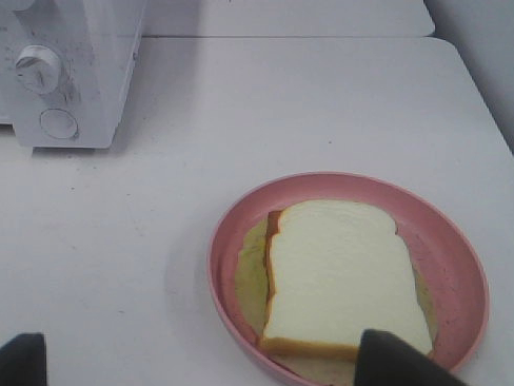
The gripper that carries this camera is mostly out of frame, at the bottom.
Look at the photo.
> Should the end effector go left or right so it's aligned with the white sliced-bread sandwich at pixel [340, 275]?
right
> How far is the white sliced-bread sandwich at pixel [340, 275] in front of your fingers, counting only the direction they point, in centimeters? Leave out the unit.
23.3
